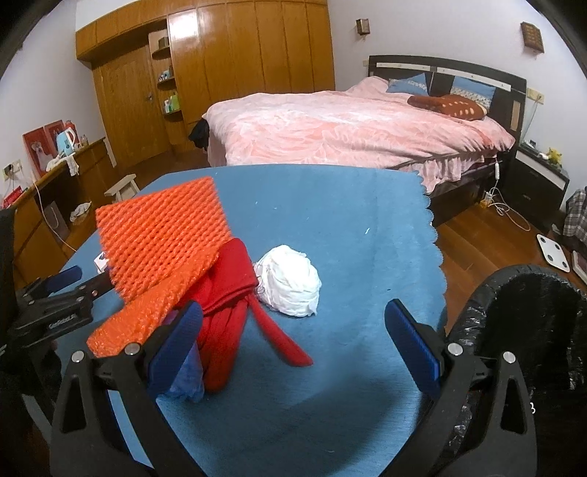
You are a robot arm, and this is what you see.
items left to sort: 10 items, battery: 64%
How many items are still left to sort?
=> 10 items
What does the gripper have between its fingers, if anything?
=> nothing, it's empty
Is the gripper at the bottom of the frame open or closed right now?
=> open
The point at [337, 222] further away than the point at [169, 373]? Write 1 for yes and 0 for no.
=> 1
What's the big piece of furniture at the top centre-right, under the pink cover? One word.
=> bed
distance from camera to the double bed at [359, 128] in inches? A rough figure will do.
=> 24 inches
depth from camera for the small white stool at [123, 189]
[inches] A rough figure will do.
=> 54 inches
